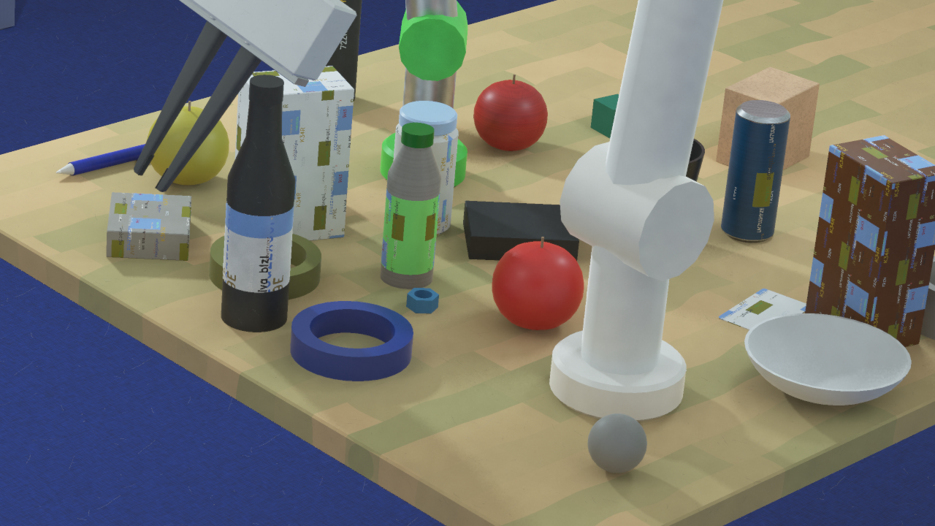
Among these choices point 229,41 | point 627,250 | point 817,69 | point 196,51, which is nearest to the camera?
point 196,51

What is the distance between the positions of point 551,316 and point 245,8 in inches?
25.65

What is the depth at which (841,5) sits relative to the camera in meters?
3.471

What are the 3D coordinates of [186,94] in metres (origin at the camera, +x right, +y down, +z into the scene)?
(-0.201, -0.121, 2.059)

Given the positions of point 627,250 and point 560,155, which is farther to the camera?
point 560,155

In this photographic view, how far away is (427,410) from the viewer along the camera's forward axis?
2.471 m

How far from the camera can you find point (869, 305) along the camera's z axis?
2.610 metres

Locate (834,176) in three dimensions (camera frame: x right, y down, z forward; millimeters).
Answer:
(335, -79, 2622)

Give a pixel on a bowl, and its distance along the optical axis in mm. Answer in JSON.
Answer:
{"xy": [827, 358], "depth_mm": 2607}

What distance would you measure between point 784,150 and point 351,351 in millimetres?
540

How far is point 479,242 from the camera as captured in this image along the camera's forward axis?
274.0cm

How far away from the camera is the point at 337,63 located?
9.937 feet

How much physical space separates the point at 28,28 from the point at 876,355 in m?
2.941

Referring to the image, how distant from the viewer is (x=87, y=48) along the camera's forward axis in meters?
5.180

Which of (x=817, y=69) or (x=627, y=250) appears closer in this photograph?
(x=627, y=250)

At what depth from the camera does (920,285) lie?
2.629 metres

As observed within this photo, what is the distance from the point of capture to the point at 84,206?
9.138ft

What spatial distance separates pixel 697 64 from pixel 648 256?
16.6cm
